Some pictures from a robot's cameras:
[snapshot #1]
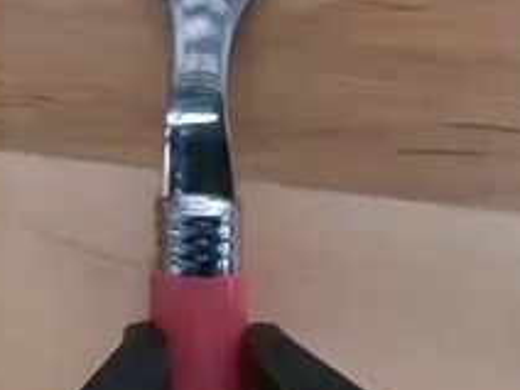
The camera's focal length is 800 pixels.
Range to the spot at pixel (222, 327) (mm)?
105 mm.

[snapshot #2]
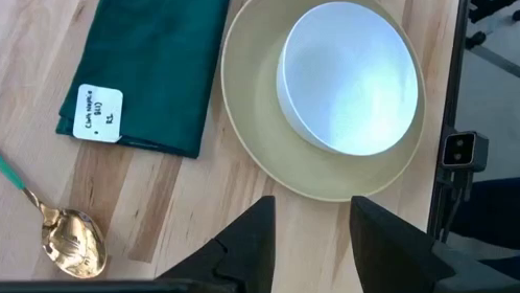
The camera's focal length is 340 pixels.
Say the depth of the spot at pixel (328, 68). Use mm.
392 mm.

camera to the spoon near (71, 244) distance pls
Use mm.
289 mm.

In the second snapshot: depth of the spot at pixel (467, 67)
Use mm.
1667 mm.

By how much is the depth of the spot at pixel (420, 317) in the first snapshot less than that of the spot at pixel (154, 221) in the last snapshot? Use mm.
206 mm.

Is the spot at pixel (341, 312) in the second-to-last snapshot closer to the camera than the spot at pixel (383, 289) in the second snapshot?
No.

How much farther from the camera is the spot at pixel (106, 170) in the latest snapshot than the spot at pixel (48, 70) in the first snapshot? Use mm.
205 mm.

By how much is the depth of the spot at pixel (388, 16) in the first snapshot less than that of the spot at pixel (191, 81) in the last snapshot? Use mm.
237 mm.

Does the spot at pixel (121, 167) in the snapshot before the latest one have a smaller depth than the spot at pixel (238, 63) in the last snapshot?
Yes.

